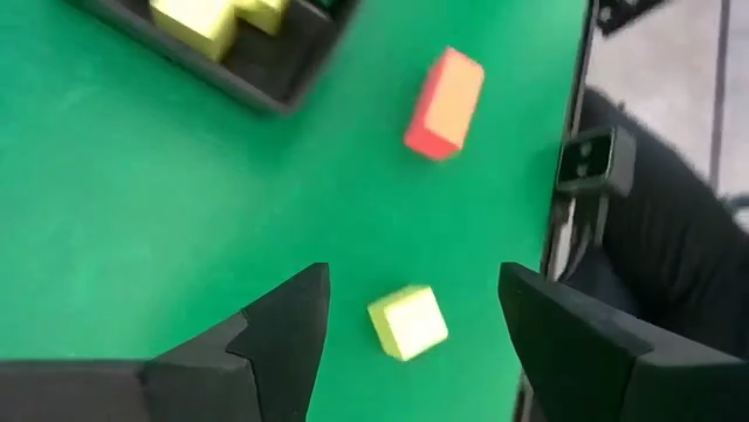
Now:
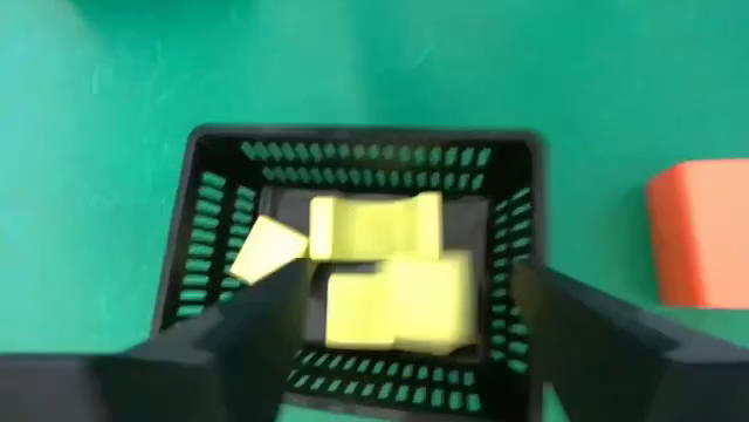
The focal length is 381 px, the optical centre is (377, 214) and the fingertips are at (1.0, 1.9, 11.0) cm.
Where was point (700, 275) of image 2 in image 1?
[426, 116]
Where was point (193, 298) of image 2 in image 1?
out of view
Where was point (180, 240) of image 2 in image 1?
out of view
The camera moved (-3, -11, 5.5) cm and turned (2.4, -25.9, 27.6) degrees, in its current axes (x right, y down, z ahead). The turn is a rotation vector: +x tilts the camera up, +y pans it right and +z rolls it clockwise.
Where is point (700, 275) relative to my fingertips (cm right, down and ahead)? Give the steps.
Match in image 1: (426, 116)
Lens distortion: small
Without the rotation = (426, 116) rotated by (-2.4, 25.9, -27.6) degrees = (557, 62)
Parallax in y = 62 - 275 = -213 px
Pixels from centre = 62 - 214 = -152 px
Depth = (focal length × move down - pixels from centre × move ahead) / parallax = (381 × (-11) - (-152) × 5.5) / (-213) = (-4191 - (-836)) / (-213) = -3355 / (-213) = 15.8 cm
Right of the camera ≈ 13.6 cm
Down from the camera ≈ 2.5 cm
Offset = (right, down, depth) - fingertips = (13.6, 2.5, 15.8) - (1.0, 1.9, 11.0) = (12.6, 0.6, 4.8) cm
Between the fingers? no
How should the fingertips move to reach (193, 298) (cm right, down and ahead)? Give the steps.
Match in image 1: out of view, so can't triangulate
Depth by eye ≈ 17.4 cm
Right of the camera = (x - centre x) × depth / focal length = (193 - 377) × 17.4 / 381 = -8.4 cm
Down from the camera = (y - centre y) × depth / focal length = (298 - 214) × 17.4 / 381 = 3.8 cm
Offset = (right, down, depth) - fingertips = (-8.4, 3.8, 17.4) - (1.0, 1.9, 11.0) = (-9.4, 1.9, 6.4) cm
Between the fingers? no
